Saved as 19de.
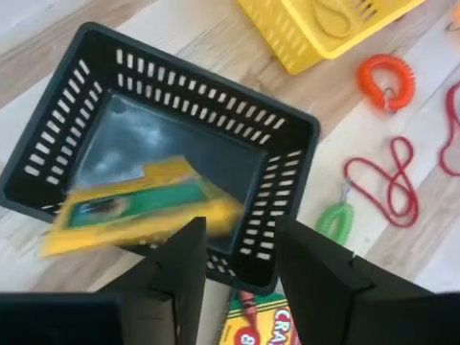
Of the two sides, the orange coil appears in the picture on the right.
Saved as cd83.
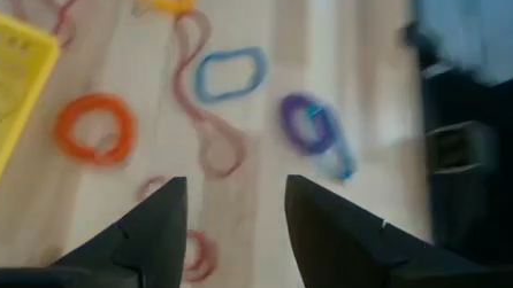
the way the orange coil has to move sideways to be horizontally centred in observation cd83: right.
